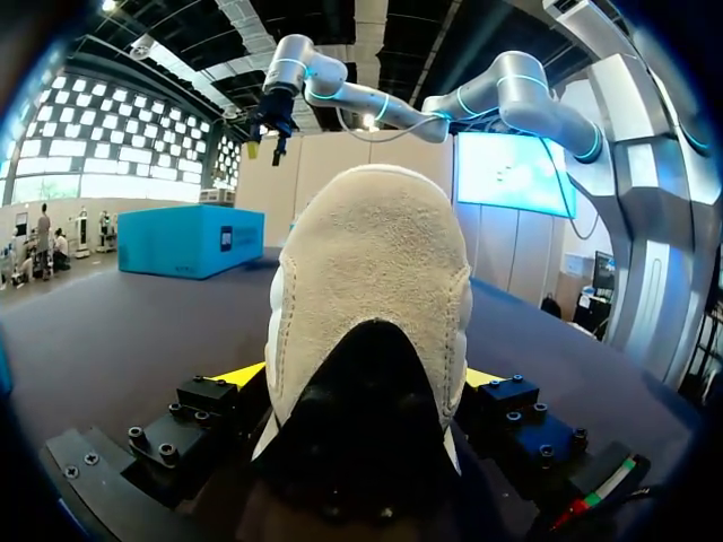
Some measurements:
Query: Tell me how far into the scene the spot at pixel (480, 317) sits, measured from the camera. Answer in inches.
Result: 12.2 inches
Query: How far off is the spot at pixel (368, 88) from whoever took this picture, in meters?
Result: 0.551 meters
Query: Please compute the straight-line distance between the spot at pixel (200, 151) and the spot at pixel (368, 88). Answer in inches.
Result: 246.4 inches
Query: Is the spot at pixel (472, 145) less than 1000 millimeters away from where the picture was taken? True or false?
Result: false
